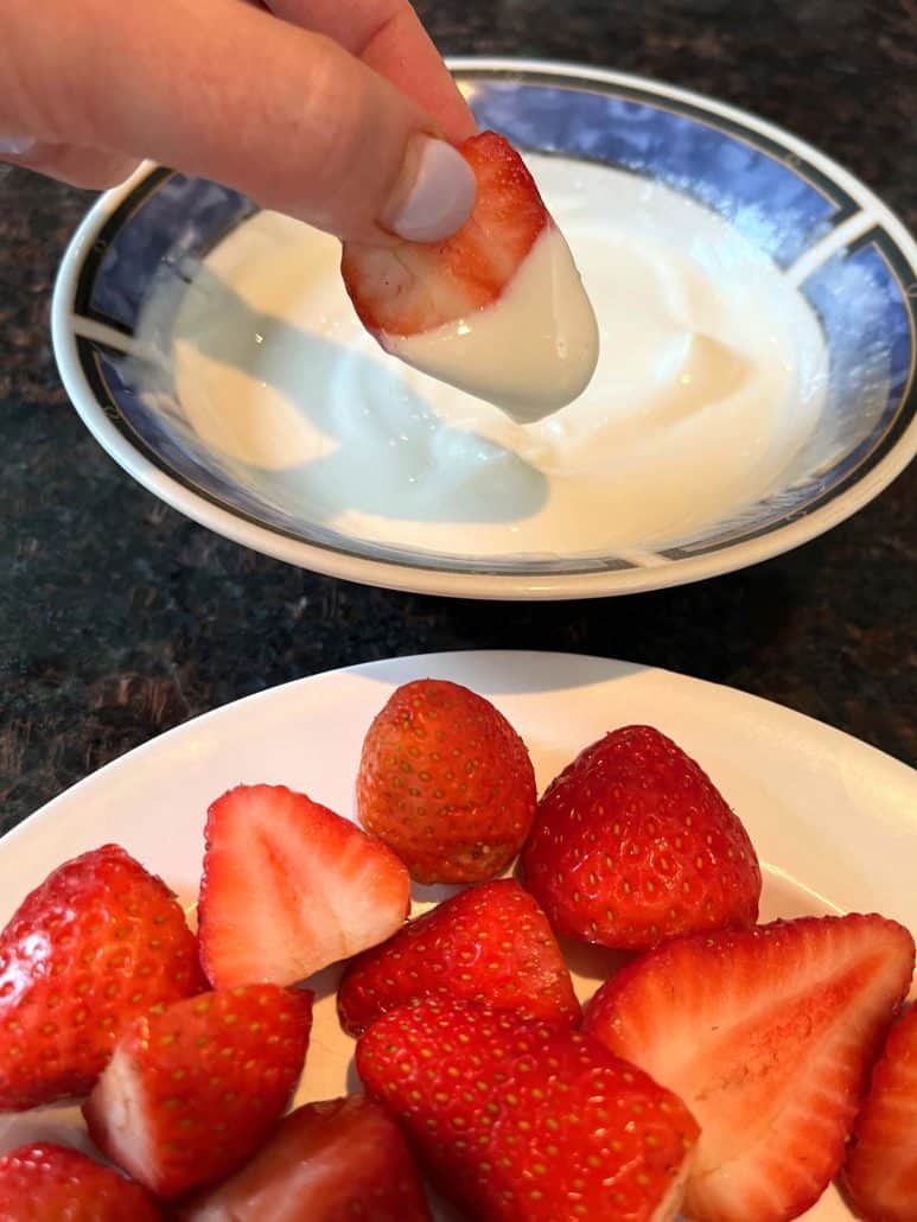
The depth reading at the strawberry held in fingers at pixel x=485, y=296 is 267mm.
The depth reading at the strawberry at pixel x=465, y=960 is 238mm.
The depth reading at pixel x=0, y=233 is 387mm.
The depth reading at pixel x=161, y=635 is 295mm.
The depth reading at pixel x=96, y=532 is 313mm.
